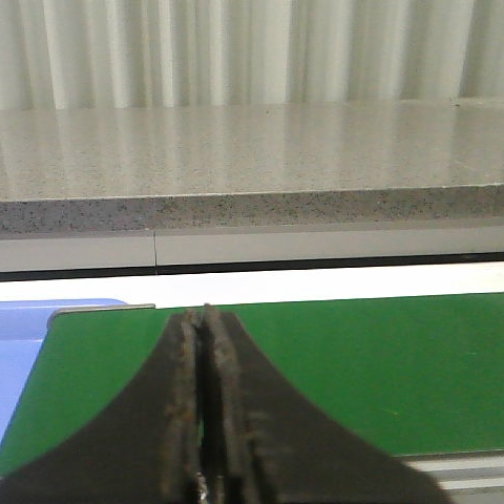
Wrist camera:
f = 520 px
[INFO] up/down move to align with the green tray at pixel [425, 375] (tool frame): 11.3 centimeters down.
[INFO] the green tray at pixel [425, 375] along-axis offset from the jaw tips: 15.6 centimeters.
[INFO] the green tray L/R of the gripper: Right.
